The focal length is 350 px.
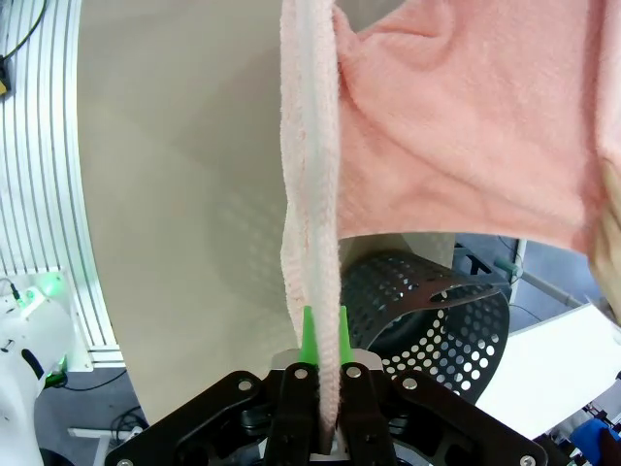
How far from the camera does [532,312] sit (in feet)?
6.336

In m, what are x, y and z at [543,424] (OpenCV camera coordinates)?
(0.870, 0.695, 0.977)

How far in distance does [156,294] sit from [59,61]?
0.469m

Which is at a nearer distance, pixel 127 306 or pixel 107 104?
pixel 107 104

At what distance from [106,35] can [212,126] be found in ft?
0.704

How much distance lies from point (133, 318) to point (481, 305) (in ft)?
1.784

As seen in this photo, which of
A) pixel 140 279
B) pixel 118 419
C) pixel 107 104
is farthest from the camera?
pixel 118 419

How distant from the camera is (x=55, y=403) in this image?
1.427 metres

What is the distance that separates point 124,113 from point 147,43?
0.102 m

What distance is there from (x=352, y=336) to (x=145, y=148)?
37.3 cm

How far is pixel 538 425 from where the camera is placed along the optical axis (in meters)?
0.959

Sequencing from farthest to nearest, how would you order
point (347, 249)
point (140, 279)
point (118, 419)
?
point (118, 419), point (347, 249), point (140, 279)

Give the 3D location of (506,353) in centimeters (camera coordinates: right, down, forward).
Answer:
(48.7, 28.6, 75.0)

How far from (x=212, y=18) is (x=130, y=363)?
0.553 m

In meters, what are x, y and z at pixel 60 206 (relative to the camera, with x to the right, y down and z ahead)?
(-0.475, -0.062, 0.544)

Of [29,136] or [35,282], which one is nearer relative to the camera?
[29,136]

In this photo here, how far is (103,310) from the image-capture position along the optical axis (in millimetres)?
618

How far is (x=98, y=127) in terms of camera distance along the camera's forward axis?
1.334ft

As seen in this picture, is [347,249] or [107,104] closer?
[107,104]

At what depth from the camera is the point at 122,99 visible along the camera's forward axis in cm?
40.5

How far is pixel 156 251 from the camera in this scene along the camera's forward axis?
1.568 feet

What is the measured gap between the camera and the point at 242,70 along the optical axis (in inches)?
17.07

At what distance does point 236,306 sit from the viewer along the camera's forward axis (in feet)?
1.748
